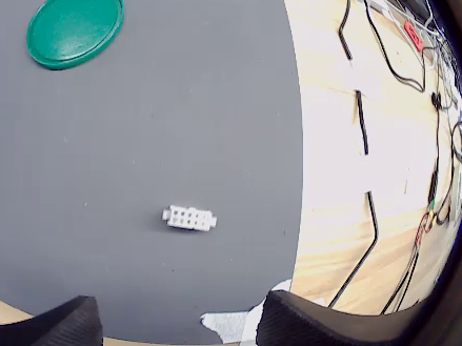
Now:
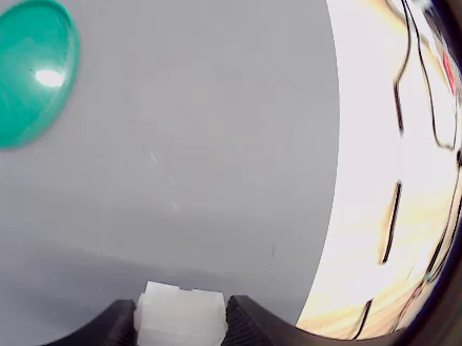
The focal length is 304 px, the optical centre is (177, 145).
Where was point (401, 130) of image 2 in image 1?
[350, 59]
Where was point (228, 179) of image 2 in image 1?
[223, 75]
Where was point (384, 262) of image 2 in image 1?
[366, 153]
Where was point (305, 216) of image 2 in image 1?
[281, 102]
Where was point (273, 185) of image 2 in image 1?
[253, 80]
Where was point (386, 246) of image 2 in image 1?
[362, 140]
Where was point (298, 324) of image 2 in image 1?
[304, 206]
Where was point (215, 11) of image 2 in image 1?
out of view
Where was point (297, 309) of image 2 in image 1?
[298, 186]
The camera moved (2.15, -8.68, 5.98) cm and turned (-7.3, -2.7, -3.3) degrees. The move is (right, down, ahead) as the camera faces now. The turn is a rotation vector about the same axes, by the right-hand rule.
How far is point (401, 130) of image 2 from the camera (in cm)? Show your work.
Match in image 1: (350, 59)
Lens distortion: too large to triangulate
Depth ~ 13.6 cm
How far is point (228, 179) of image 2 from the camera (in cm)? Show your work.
Match in image 1: (223, 75)
Lens distortion: small
Without the rotation = (223, 75) rotated by (7.3, 2.7, 3.3) degrees = (245, 35)
Disparity in y = 35 - 179 = -144 px
Pixels from centre = 35 - 145 = -110 px
Depth = (focal length * move down - pixels from centre * move ahead) / disparity = (304 * (-8.68) - (-110) * 5.98) / (-144) = (-2638.72 - (-657.8)) / (-144) = -1980.92 / (-144) = 13.8 cm
